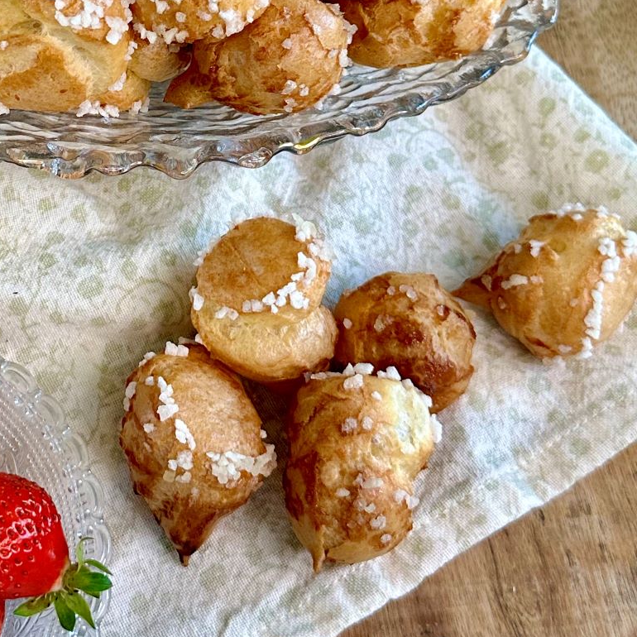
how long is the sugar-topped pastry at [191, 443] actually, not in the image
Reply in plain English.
The length of the sugar-topped pastry at [191, 443] is about 5.5 cm.
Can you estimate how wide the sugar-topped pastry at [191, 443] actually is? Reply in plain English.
The true width of the sugar-topped pastry at [191, 443] is 3.8 cm.
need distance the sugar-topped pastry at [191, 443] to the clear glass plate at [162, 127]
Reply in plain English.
Straight-line distance, the sugar-topped pastry at [191, 443] to the clear glass plate at [162, 127]: 8.8 cm.
